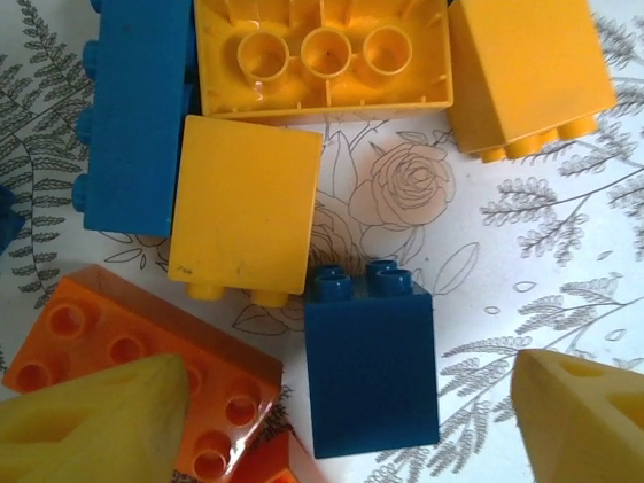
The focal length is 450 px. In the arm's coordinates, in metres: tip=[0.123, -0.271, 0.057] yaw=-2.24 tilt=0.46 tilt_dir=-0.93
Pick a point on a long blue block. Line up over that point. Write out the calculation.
Long blue block: at (136, 93)
Going straight down, the gripper lands at: (343, 353)
Error right in the picture ≈ -0.046 m
Error up in the picture ≈ 0.060 m
Picture right, in the arm's axes = (cos(yaw), sin(yaw)) = (cos(-2.24), sin(-2.24)) = (-0.620, -0.784)
Picture up, in the arm's axes = (-sin(yaw), cos(yaw)) = (0.784, -0.620)
Move = error right × picture right + error up × picture up = -0.046 × (-0.620, -0.784) + 0.060 × (0.784, -0.620) = (0.076, -0.001) m
Goal = tip + move = (0.123, -0.271) + (0.076, -0.001) = (0.199, -0.272) m
Distance to move = √(0.076² + (-0.001)²) = 0.076 m
Lined up before moving (within 0.02 m)? 0.076 ≥ 0.02, so no
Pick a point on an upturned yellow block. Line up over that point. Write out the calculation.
Upturned yellow block: at (322, 53)
Going straight down, the gripper lands at: (343, 353)
Error right in the picture ≈ -0.003 m
Error up in the picture ≈ 0.076 m
Picture right, in the arm's axes = (cos(yaw), sin(yaw)) = (cos(-2.24), sin(-2.24)) = (-0.620, -0.784)
Picture up, in the arm's axes = (-sin(yaw), cos(yaw)) = (0.784, -0.620)
Move = error right × picture right + error up × picture up = -0.003 × (-0.620, -0.784) + 0.076 × (0.784, -0.620) = (0.061, -0.045) m
Goal = tip + move = (0.123, -0.271) + (0.061, -0.045) = (0.184, -0.316) m
Distance to move = √(0.061² + (-0.045)²) = 0.076 m
Lined up before moving (within 0.02 m)? 0.076 ≥ 0.02, so no
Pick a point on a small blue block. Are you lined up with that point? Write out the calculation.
Small blue block: at (372, 363)
Going straight down, the gripper lands at: (343, 353)
Error right in the picture ≈ 0.007 m
Error up in the picture ≈ -0.003 m
Picture right, in the arm's axes = (cos(yaw), sin(yaw)) = (cos(-2.24), sin(-2.24)) = (-0.620, -0.784)
Picture up, in the arm's axes = (-sin(yaw), cos(yaw)) = (0.784, -0.620)
Move = error right × picture right + error up × picture up = 0.007 × (-0.620, -0.784) + (-0.003) × (0.784, -0.620) = (-0.007, -0.004) m
Goal = tip + move = (0.123, -0.271) + (-0.007, -0.004) = (0.116, -0.275) m
Distance to move = √((-0.007)² + (-0.004)²) = 0.008 m
Lined up (within 0.02 m)? 0.008 < 0.02, so yes
